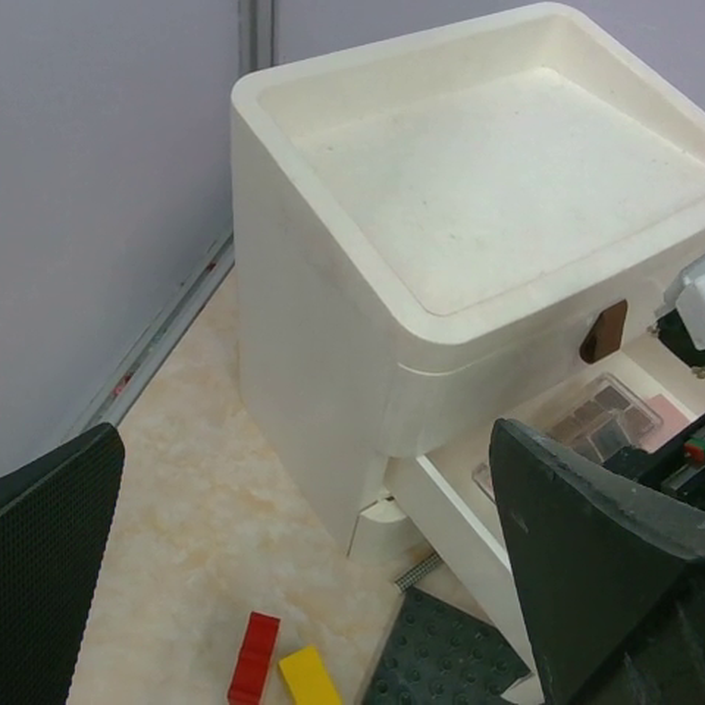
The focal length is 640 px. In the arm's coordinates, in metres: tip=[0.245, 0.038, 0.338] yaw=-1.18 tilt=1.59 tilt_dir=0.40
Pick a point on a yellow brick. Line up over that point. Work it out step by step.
Yellow brick: pixel (306, 676)
Spot straight below the gripper: (289, 574)
Offset right in the image ≈ 0.019 m
Offset up in the image ≈ 0.022 m (as if seen from straight overhead; perspective puts the point's pixel below the landing spot)
Image right, in the arm's axes = (cos(yaw), sin(yaw)) = (cos(-1.18), sin(-1.18)) = (0.381, -0.925)
Image up, in the arm's axes = (-sin(yaw), cos(yaw)) = (0.925, 0.381)
Move = offset right * image right + offset up * image up = 0.019 * (0.381, -0.925) + 0.022 * (0.925, 0.381) = (0.028, -0.009) m
Target = tip + move = (0.245, 0.038) + (0.028, -0.009) = (0.273, 0.029) m
Distance to move = sqrt(0.028^2 + (-0.009)^2) = 0.029 m
Already lined up (within 0.02 m)? 0.029 >= 0.02, so no
